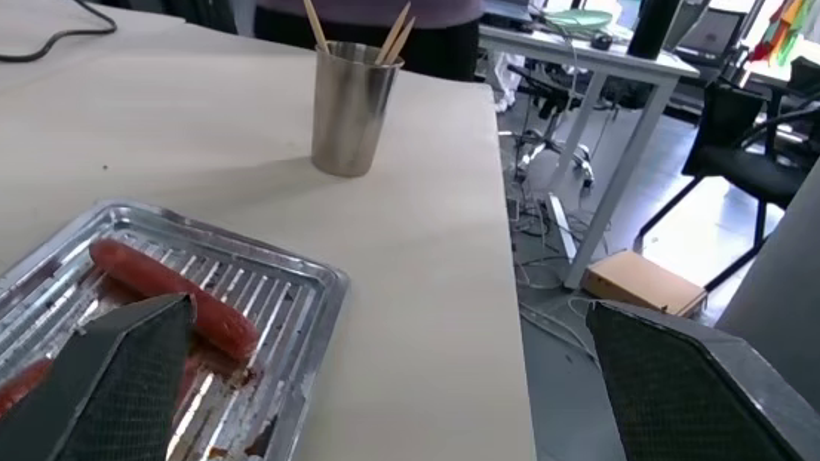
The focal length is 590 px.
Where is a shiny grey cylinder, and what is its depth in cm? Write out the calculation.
Position in the image: (353, 86)
Endpoints: (315, 99), (383, 120)
Size in pixels = √((383 - 315)² + (120 - 99)²) = 71 px
True size ≈ 5.2 cm
Distance from the camera = focal length × true size / size in pixels = 590 × 5.2 / 71 = 43.2 cm
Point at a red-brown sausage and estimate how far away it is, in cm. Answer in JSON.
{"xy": [221, 323], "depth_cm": 24.9}
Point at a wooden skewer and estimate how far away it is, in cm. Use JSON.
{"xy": [383, 57], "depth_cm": 44.1}
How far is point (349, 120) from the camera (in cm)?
42.2
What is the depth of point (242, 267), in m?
0.295
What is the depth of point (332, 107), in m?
0.420
